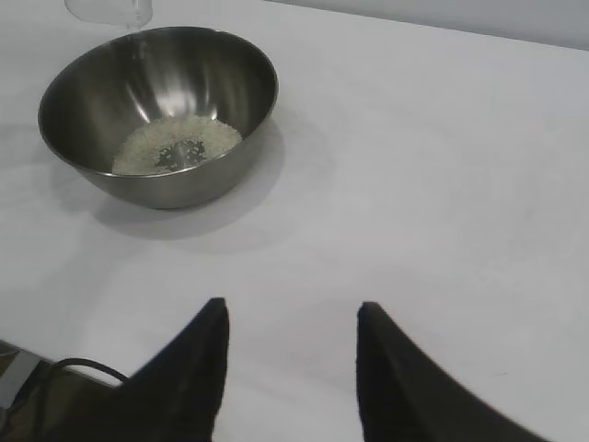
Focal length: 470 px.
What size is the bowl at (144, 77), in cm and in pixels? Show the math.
Real size ≈ 15.1 cm
Edges: (54, 79), (259, 142)
Size in the image = √((259 - 54)² + (142 - 79)²) = 214 px
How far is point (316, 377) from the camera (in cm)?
25.6
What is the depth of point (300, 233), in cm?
31.7
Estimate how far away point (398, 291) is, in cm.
28.9
